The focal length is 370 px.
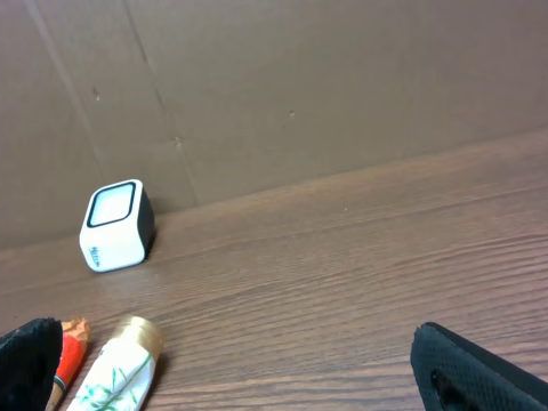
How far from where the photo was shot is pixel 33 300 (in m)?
0.49

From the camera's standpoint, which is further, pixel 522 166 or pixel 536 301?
pixel 522 166

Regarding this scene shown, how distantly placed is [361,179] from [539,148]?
9.33 inches

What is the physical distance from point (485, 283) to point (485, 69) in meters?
0.37

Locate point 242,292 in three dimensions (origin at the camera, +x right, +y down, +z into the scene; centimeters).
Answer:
(-3.5, 9.6, 40.7)

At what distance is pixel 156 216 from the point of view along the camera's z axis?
653 millimetres

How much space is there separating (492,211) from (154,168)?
49.6cm

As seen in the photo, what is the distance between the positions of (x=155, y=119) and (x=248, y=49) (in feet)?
0.61

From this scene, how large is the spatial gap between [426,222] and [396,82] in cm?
24.0

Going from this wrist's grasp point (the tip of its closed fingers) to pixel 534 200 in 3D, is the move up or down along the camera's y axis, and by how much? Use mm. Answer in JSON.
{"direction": "up", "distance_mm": 40}

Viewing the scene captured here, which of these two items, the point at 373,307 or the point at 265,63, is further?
the point at 265,63

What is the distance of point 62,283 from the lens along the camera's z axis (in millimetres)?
515

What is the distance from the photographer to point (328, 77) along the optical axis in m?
0.57

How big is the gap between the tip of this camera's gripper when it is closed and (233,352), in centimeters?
26.1

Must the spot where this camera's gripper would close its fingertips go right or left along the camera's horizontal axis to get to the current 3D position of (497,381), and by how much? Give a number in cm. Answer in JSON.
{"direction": "right", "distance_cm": 4.9}

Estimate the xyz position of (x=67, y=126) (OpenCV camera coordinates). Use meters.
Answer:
(-0.349, -0.135, 0.593)

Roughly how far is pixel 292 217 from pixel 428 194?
18.0 cm

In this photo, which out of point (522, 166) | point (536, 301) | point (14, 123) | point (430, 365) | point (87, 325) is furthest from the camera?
point (14, 123)

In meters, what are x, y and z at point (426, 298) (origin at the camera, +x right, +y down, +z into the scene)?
(0.135, 0.083, 0.345)

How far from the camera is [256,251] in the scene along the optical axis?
477 millimetres

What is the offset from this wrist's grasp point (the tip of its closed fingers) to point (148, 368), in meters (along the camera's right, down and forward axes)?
(-0.094, 0.101, 0.205)

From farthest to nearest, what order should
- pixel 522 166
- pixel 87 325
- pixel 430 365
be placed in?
pixel 522 166, pixel 87 325, pixel 430 365

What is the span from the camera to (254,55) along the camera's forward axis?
0.55 m

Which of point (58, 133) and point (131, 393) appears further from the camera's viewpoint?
point (58, 133)

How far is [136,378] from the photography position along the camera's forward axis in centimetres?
28.8

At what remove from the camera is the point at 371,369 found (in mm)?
292

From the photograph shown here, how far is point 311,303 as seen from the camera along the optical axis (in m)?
0.37
